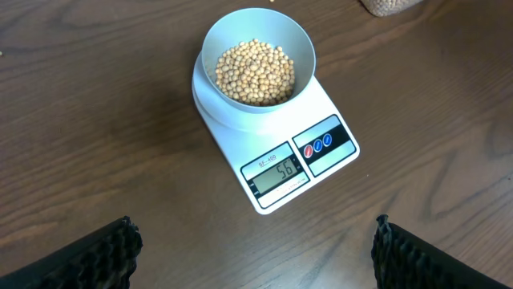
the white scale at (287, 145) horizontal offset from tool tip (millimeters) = right 35
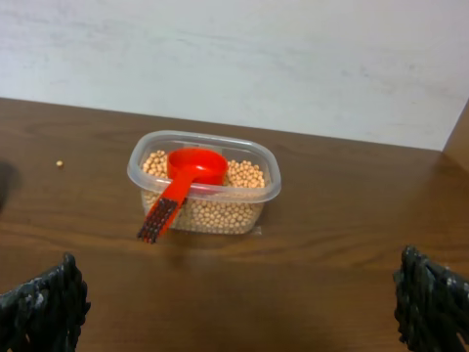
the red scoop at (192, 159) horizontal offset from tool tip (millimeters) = left 47
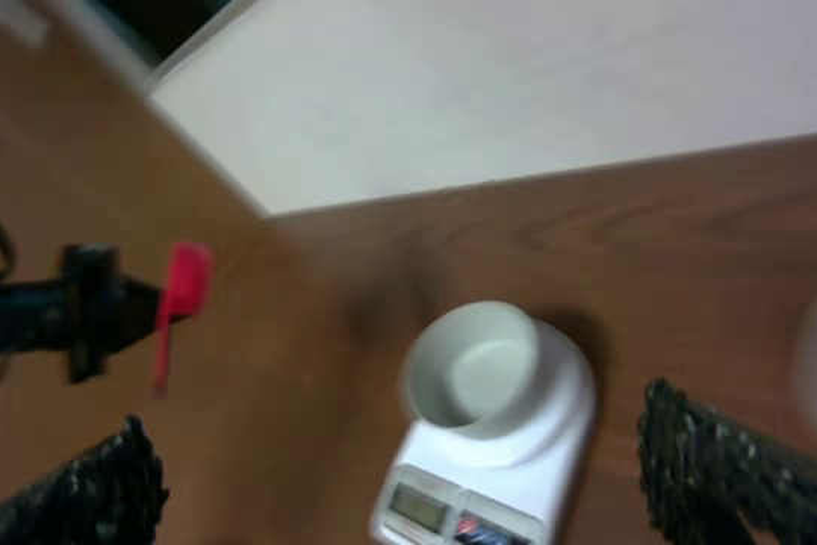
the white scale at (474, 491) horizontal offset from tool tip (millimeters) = right 74
